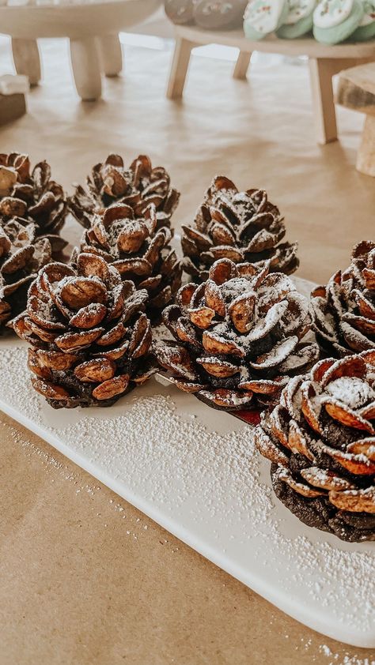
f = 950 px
the brownie pinecone at pixel (x=237, y=336) z distance from camera (inches): 16.5
the wooden stand leg at pixel (x=323, y=99) observed depth (inches): 30.6
the spot at pixel (x=226, y=122) range from camera (inches): 33.6
